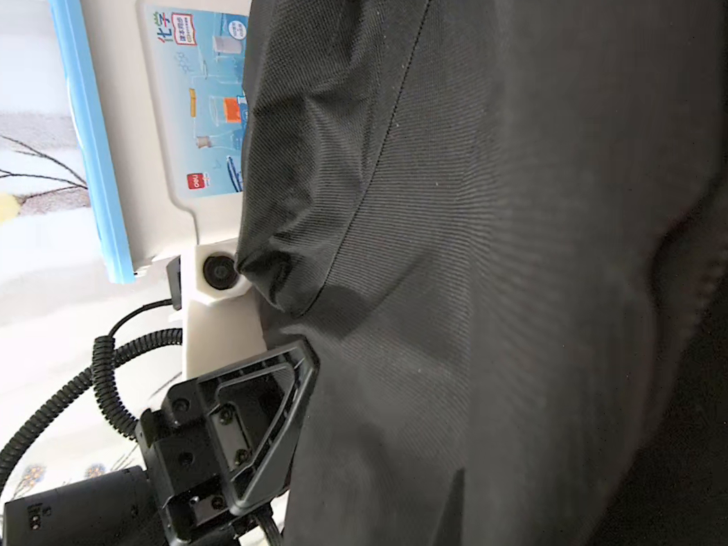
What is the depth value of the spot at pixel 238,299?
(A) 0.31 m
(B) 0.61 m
A
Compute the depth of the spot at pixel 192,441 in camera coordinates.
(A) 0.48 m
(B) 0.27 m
B
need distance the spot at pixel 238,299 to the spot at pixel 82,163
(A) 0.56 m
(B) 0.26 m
A
